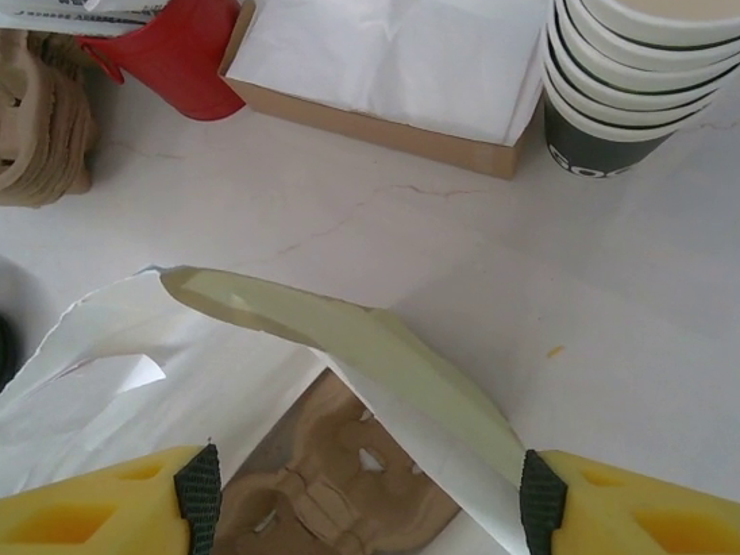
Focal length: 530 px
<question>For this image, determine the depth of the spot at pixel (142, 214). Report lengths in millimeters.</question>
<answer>The camera is separated from the spot at pixel (142, 214) by 422 mm.</answer>
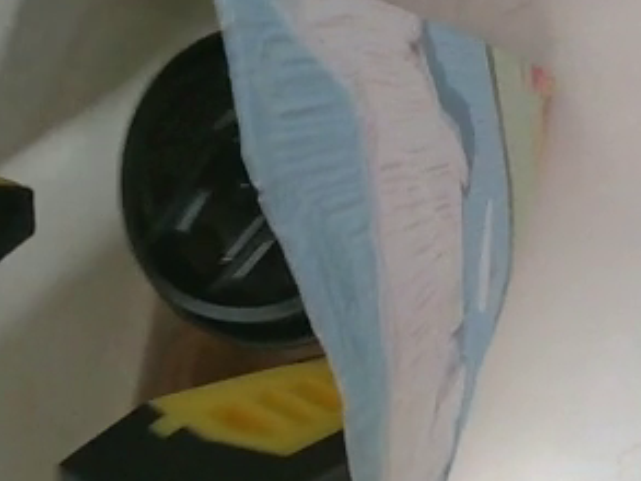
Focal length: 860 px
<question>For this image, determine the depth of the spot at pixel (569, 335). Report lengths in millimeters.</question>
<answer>The camera is separated from the spot at pixel (569, 335) by 335 mm.</answer>
